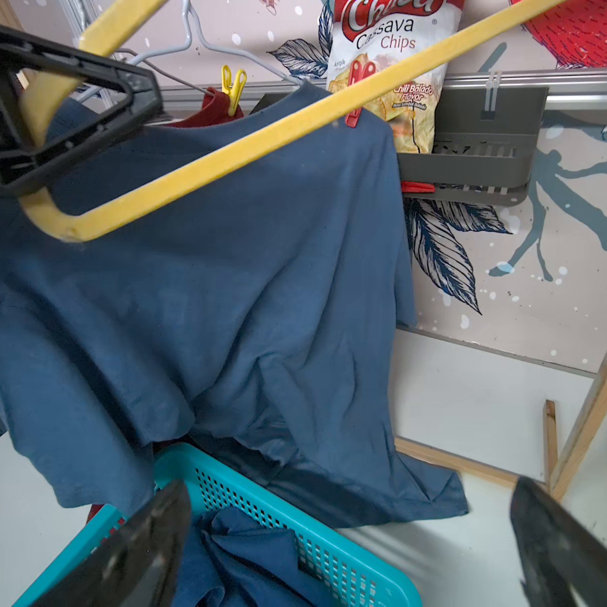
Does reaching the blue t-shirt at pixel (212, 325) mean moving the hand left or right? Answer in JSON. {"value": "left"}
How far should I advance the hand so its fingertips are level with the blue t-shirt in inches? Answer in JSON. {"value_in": 9.8}
